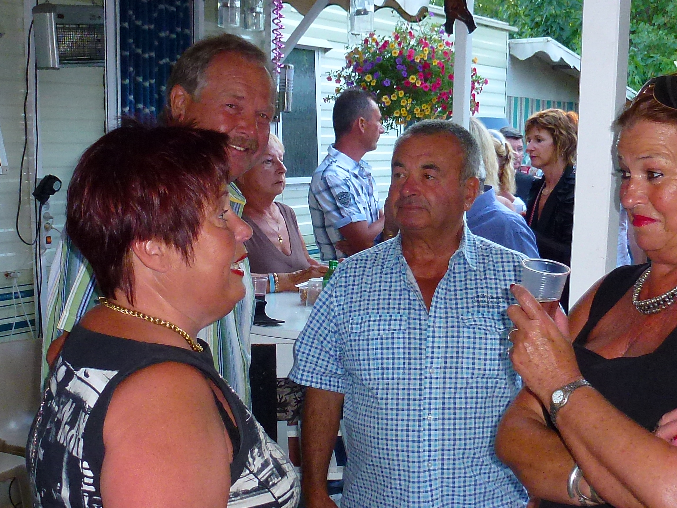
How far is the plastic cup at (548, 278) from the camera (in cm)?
142.0
